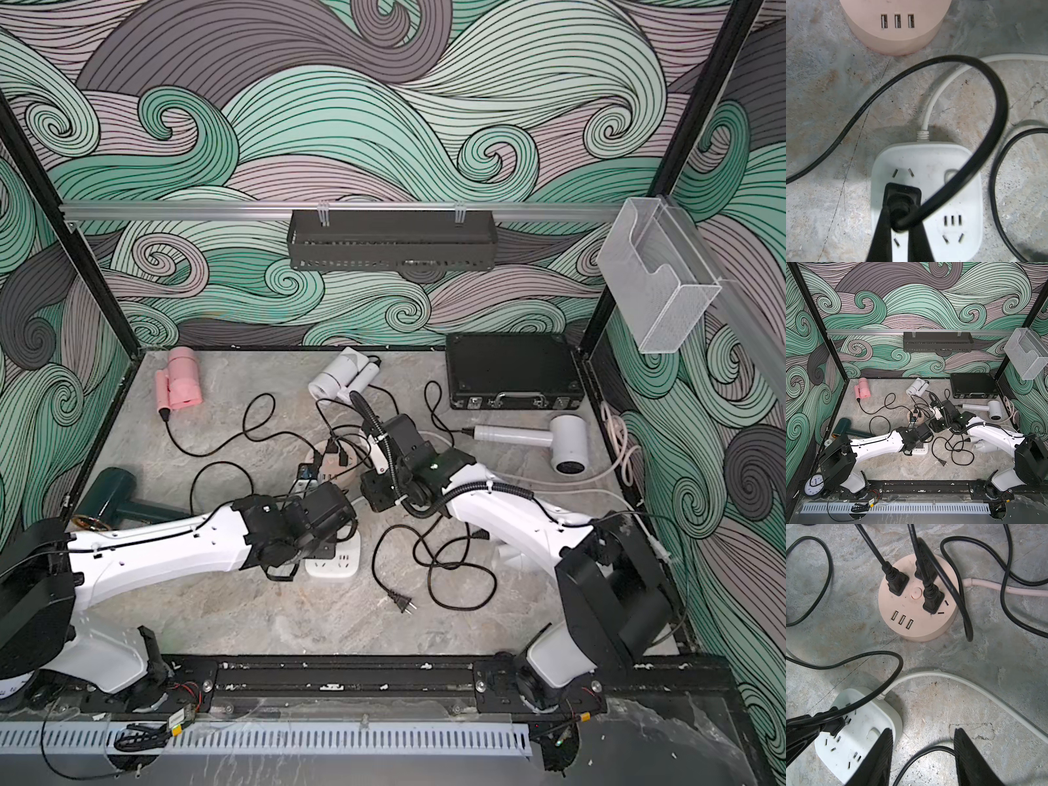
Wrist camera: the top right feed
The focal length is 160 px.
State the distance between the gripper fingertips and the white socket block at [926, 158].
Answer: That's about 5.3 centimeters.
